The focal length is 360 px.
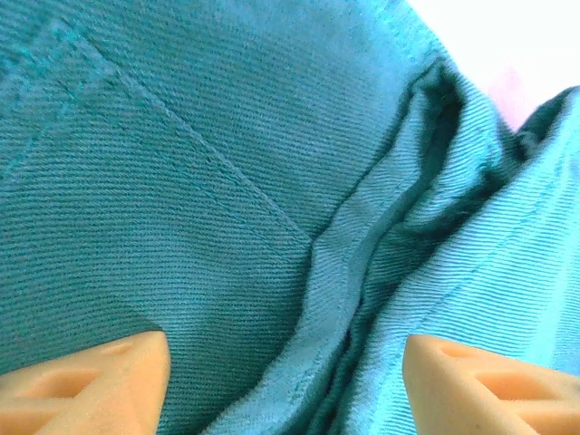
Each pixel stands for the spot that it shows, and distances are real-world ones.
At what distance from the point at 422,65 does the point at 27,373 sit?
0.145 meters

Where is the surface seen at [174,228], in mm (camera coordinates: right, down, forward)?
(-29, 2, 93)

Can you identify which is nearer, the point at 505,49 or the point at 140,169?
the point at 140,169

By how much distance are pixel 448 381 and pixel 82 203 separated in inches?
3.50

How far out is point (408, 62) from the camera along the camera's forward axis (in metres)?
0.126

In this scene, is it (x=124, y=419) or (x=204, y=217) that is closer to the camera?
(x=124, y=419)

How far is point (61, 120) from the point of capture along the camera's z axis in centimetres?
8.0

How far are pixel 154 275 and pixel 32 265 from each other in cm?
2.7

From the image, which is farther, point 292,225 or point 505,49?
point 505,49

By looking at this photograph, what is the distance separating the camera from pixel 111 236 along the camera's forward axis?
0.286ft

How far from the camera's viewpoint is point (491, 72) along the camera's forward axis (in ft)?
0.491

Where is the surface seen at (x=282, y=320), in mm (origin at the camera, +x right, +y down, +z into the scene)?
(-1, 31, 109)

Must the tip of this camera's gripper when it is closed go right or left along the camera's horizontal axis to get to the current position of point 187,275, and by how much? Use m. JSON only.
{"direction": "left", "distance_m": 0.027}

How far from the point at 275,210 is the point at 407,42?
0.256ft

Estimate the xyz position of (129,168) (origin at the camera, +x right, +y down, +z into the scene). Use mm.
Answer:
(-38, -13, 87)

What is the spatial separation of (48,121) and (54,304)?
4.2 centimetres

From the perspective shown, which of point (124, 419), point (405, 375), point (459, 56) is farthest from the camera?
point (459, 56)

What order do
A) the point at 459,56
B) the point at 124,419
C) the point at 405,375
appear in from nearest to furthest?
1. the point at 124,419
2. the point at 405,375
3. the point at 459,56

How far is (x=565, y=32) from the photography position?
17.0 centimetres

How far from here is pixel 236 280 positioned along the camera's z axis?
102 mm

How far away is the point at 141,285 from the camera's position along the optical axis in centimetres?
9.1

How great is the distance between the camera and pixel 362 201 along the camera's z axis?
0.381 feet

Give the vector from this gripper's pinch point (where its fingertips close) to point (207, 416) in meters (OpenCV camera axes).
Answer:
(-0.023, 0.021, 0.007)

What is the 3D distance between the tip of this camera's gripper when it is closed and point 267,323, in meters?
0.015

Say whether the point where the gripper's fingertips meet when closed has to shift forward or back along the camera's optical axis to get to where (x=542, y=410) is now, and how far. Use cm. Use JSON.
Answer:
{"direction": "back", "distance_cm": 3.6}

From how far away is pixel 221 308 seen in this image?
0.101 m
